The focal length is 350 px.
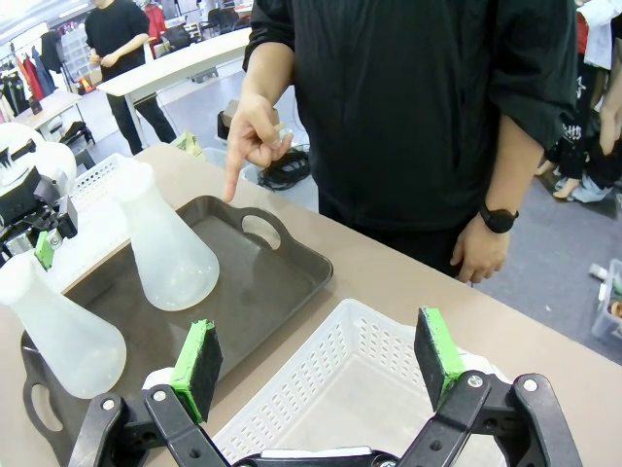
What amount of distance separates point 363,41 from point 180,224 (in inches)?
11.92

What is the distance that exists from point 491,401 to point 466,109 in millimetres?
386

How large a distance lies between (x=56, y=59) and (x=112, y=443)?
423.8 cm

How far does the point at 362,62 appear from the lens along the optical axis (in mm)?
385

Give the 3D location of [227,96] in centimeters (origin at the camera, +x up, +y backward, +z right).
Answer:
(159.2, -356.1, -92.2)

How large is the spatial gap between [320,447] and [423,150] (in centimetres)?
35.8

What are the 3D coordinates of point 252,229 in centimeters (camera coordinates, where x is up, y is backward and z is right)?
(1.9, -50.6, -8.7)

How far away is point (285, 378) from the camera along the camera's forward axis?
26.4 cm

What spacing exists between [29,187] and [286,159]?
80.94 inches

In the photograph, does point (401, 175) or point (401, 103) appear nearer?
point (401, 103)

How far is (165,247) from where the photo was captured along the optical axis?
0.368m

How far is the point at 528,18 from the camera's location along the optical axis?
272 mm

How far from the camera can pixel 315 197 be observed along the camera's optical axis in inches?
77.82

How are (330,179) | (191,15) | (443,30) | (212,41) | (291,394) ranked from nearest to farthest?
(291,394) → (443,30) → (330,179) → (212,41) → (191,15)

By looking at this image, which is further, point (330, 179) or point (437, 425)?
point (330, 179)

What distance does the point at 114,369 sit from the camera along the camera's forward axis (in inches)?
13.40

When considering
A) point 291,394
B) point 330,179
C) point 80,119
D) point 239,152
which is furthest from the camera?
point 80,119

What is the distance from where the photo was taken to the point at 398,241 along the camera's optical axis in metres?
0.552

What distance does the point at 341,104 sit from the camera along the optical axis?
0.442 m

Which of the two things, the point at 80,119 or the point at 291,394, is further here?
the point at 80,119

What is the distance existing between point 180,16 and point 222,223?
6.269 m

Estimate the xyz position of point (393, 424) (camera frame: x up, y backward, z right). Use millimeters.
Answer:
(-167, -287, 74)

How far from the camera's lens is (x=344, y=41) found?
14.96 inches
